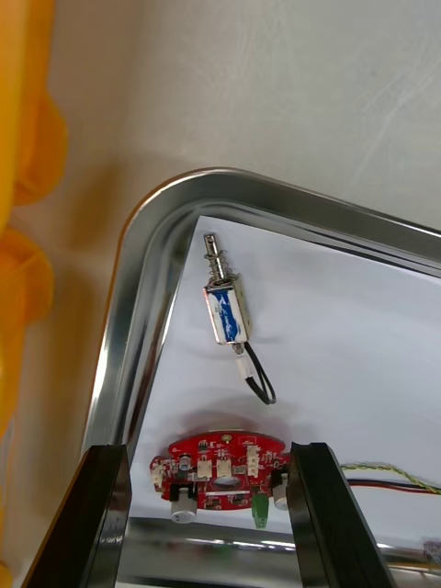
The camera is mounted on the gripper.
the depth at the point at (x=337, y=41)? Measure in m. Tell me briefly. The range from the camera to the point at (x=337, y=41) is 0.14 meters.
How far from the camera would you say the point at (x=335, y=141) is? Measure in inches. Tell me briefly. In camera coordinates, the point at (x=335, y=141) has a depth of 6 inches.
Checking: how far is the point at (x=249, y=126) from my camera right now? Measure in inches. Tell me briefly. From the lens, the point at (x=249, y=126) is about 6 inches away.
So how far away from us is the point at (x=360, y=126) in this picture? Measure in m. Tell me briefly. The depth of the point at (x=360, y=126) is 0.15 meters.
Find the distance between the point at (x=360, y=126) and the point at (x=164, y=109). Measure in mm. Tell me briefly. Taking depth into account, the point at (x=360, y=126) and the point at (x=164, y=109) are 82 millimeters apart.
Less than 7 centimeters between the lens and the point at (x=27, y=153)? no
